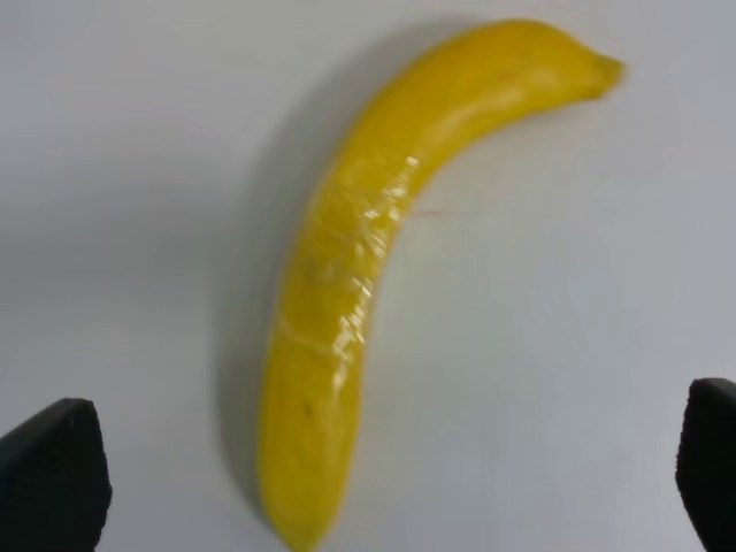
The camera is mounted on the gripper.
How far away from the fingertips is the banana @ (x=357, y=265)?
3.1 in.
